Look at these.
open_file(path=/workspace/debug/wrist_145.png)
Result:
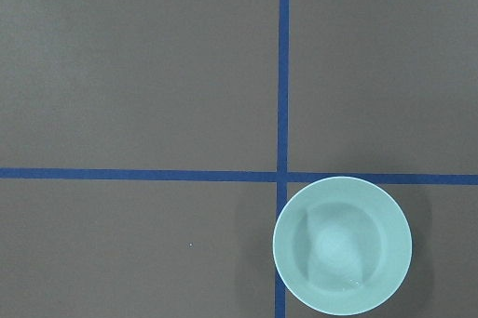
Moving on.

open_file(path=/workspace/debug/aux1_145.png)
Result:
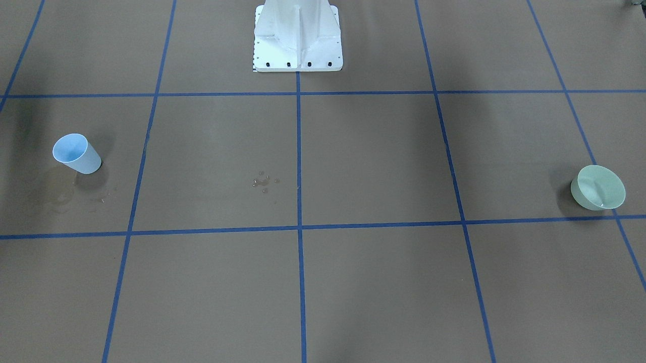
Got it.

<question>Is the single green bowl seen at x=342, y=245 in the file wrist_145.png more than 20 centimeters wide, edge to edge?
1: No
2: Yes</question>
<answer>1</answer>
